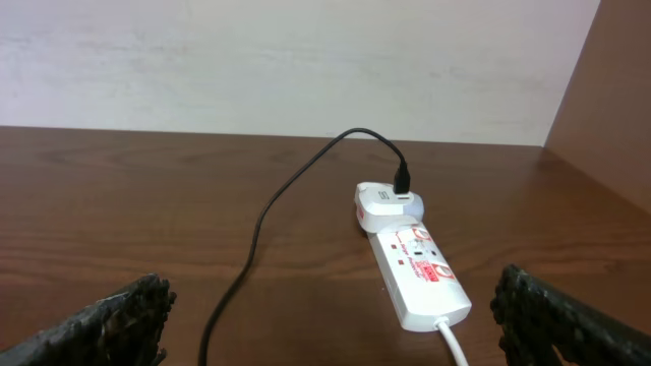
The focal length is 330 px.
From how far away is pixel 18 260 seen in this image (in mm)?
312

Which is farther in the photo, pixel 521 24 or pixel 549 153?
pixel 549 153

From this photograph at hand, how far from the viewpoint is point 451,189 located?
506 millimetres

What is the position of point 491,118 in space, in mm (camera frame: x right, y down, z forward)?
(339, -126, 657)

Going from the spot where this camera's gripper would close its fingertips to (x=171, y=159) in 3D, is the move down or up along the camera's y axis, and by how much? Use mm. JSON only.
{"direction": "up", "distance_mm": 70}

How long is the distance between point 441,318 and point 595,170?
514 millimetres

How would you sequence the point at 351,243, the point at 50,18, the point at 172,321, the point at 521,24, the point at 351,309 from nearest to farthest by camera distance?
the point at 172,321, the point at 351,309, the point at 351,243, the point at 50,18, the point at 521,24

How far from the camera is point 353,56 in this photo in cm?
56.3

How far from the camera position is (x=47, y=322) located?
0.856ft

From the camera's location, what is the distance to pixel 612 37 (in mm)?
558

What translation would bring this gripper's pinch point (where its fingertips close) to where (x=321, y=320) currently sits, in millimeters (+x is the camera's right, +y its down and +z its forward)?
(0, 86, 190)

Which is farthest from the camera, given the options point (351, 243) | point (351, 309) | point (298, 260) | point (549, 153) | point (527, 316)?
point (549, 153)

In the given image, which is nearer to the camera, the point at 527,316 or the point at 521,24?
the point at 527,316

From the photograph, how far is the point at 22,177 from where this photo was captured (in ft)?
1.412

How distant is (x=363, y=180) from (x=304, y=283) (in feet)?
0.736

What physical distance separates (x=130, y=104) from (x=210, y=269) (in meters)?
0.384

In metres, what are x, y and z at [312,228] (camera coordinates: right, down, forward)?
(-0.012, 0.056, 0.394)

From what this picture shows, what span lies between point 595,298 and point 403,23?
18.13 inches

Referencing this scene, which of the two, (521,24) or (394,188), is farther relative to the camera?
(521,24)

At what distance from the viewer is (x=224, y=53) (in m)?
0.535

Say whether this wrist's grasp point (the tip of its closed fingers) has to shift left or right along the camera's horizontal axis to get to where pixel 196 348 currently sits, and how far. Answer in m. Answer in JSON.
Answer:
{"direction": "left", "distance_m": 0.097}

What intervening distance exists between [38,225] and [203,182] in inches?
7.24

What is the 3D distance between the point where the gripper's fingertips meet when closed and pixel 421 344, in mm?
221

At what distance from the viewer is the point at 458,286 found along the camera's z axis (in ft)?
0.986

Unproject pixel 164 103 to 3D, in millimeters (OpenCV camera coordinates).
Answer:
(-270, -134, 561)

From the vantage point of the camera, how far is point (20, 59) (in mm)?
505

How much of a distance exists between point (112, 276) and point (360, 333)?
0.767ft
